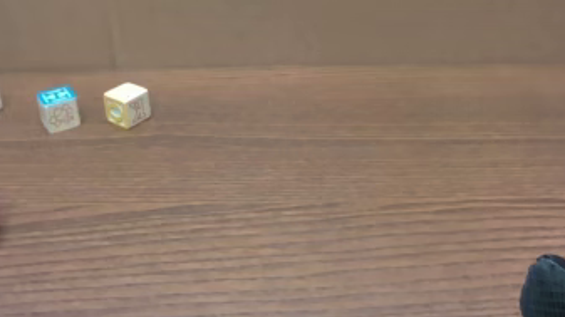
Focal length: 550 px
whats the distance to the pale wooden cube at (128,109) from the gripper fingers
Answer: ~429 mm.
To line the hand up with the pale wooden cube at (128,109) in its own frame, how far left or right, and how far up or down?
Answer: Left by 128 mm and down by 162 mm.
